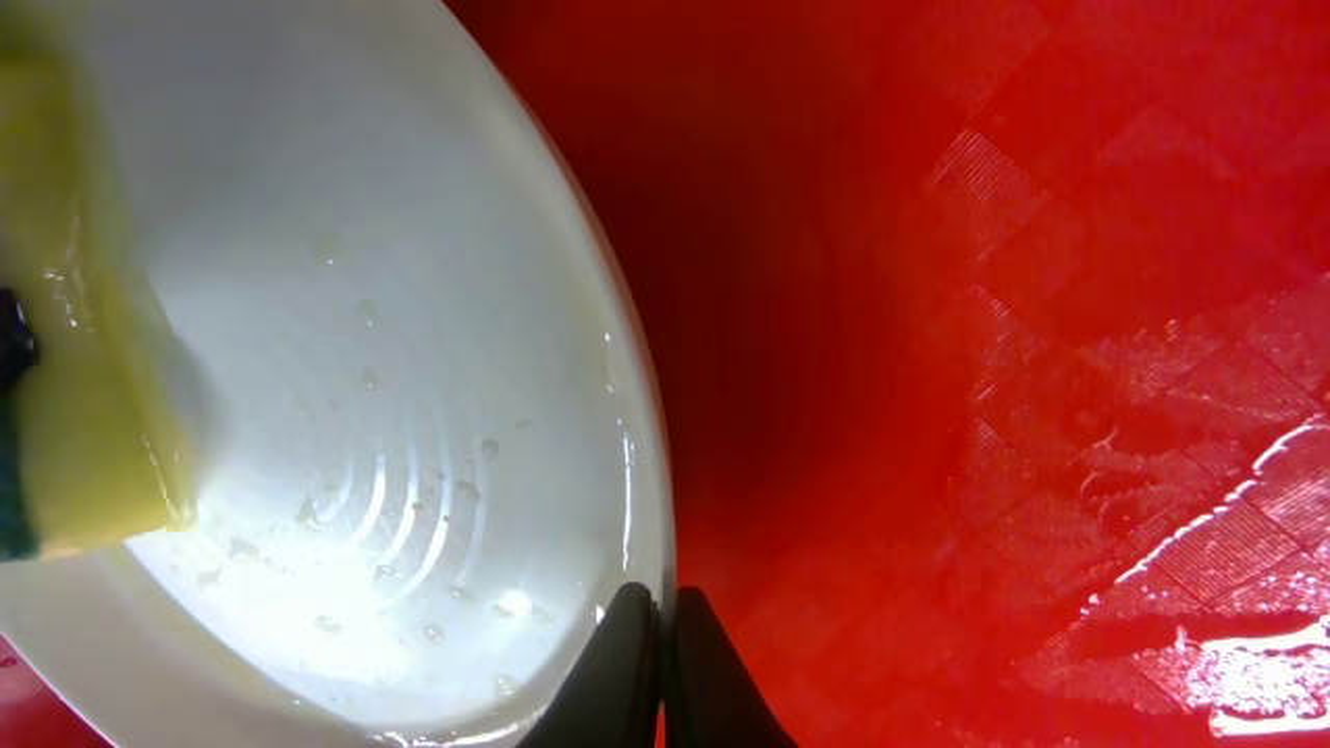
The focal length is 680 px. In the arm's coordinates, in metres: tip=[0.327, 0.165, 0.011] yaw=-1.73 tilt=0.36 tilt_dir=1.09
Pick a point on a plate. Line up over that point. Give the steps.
Plate: at (375, 356)
Going straight down, the gripper lands at: (691, 558)
Gap right in the image ≈ -0.056 m
Gap up in the image ≈ 0.029 m
Image right, in the arm's axes = (cos(yaw), sin(yaw)) = (cos(-1.73), sin(-1.73)) = (-0.159, -0.987)
Image up, in the arm's axes = (-sin(yaw), cos(yaw)) = (0.987, -0.159)
Move = gap right * image right + gap up * image up = -0.056 * (-0.159, -0.987) + 0.029 * (0.987, -0.159) = (0.038, 0.051) m
Goal = tip + move = (0.327, 0.165) + (0.038, 0.051) = (0.365, 0.216) m
Distance to move = sqrt(0.038^2 + 0.051^2) = 0.064 m
Lined up to begin with (within 0.02 m)? 0.064 >= 0.02, so no
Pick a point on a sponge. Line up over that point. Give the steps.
Sponge: at (86, 416)
Going straight down, the gripper lands at: (691, 558)
Gap right in the image ≈ -0.124 m
Gap up in the image ≈ 0.013 m
Image right, in the arm's axes = (cos(yaw), sin(yaw)) = (cos(-1.73), sin(-1.73)) = (-0.159, -0.987)
Image up, in the arm's axes = (-sin(yaw), cos(yaw)) = (0.987, -0.159)
Move = gap right * image right + gap up * image up = -0.124 * (-0.159, -0.987) + 0.013 * (0.987, -0.159) = (0.033, 0.120) m
Goal = tip + move = (0.327, 0.165) + (0.033, 0.120) = (0.360, 0.285) m
Distance to move = sqrt(0.033^2 + 0.120^2) = 0.124 m
Lined up to begin with (within 0.02 m)? 0.124 >= 0.02, so no
